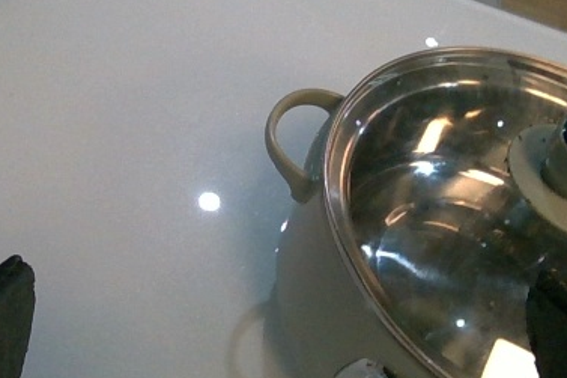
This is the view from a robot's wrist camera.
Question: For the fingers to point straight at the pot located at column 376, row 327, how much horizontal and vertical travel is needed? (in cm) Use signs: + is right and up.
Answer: [5.9, -12.9]

